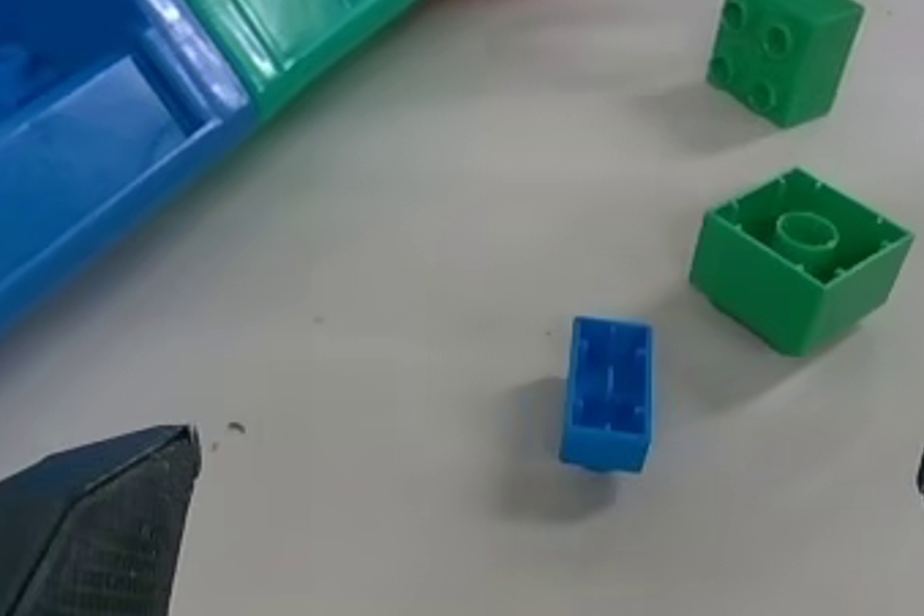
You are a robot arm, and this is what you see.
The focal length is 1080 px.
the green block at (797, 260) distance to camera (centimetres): 21
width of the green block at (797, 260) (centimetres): 4
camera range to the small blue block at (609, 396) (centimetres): 19
